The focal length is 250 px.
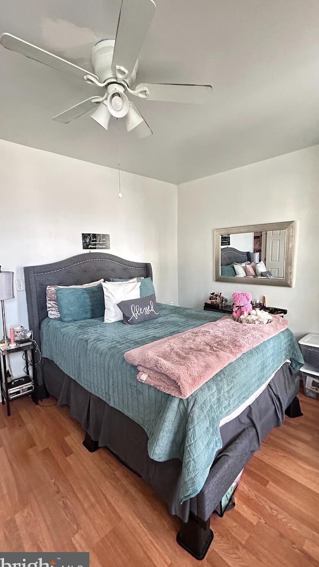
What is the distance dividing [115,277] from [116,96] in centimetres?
215

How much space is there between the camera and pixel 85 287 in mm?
2720

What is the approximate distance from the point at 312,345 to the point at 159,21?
280 centimetres

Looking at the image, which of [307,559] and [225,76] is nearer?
[307,559]

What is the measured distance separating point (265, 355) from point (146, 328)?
39.5 inches

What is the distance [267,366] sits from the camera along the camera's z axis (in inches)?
69.1

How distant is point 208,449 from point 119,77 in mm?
1957

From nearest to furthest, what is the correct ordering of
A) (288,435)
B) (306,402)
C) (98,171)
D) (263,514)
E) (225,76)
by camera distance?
(263,514) → (225,76) → (288,435) → (306,402) → (98,171)

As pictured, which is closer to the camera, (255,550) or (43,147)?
(255,550)

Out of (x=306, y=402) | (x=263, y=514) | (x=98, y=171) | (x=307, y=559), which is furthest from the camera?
(x=98, y=171)

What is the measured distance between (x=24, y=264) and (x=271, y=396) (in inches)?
103

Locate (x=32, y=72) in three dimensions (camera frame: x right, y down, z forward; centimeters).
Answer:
(-77, -129, 155)

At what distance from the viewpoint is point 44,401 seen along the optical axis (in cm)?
256

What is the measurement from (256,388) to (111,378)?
951mm

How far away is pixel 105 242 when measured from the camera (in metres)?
3.33

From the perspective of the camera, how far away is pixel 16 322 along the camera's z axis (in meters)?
2.61

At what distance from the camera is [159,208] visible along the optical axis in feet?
13.1

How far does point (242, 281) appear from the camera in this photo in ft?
11.3

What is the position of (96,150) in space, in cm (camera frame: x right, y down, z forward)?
(-68, -144, 274)

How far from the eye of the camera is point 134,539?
1.25 m

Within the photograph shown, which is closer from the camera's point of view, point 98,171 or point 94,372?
point 94,372

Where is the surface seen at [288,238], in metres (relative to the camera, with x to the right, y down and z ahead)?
(1.52, -0.53, 2.96)

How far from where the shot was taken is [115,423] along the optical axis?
1.64 m
